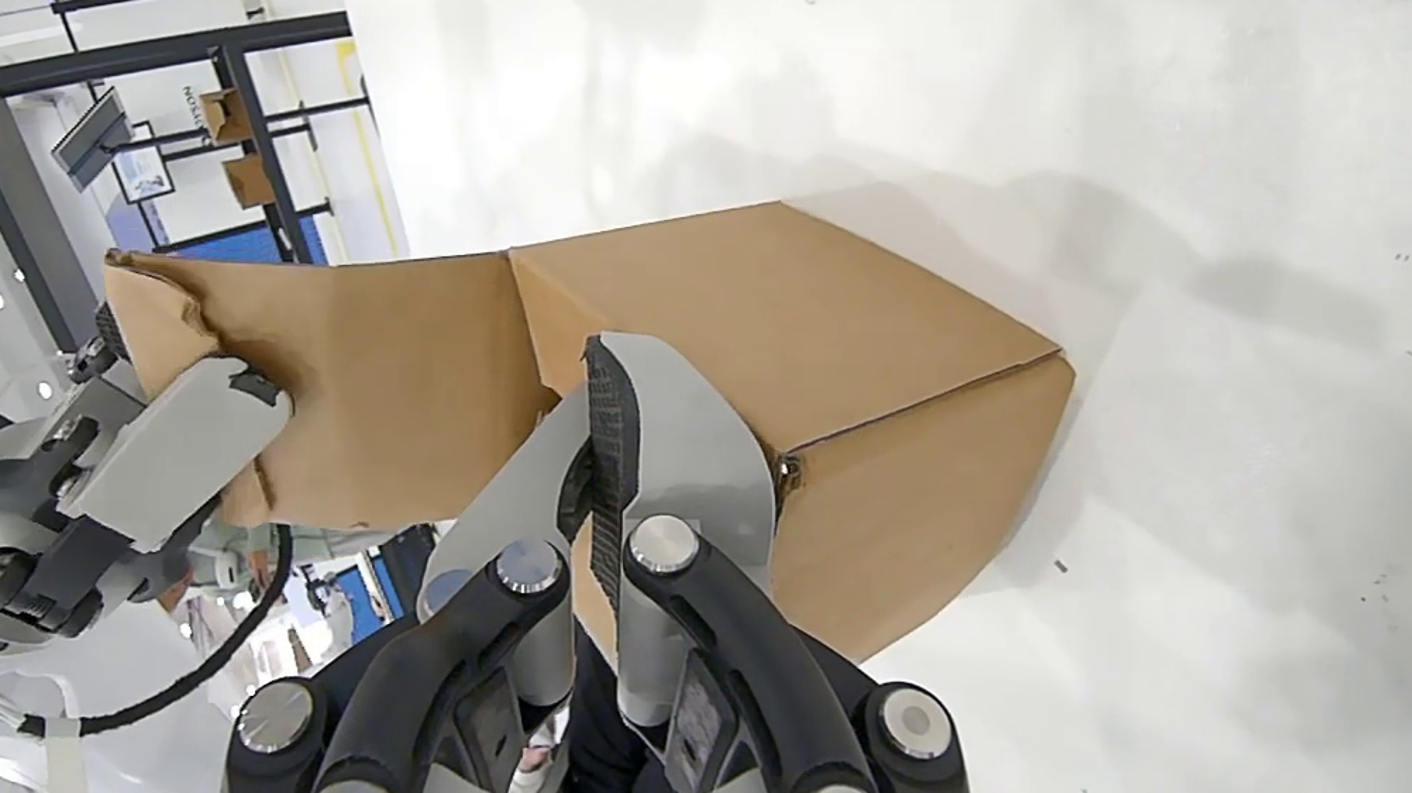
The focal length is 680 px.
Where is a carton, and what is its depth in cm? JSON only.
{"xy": [902, 410], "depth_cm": 10.4}
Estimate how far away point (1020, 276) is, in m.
0.129
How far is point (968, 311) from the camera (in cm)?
13.1
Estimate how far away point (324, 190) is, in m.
3.561
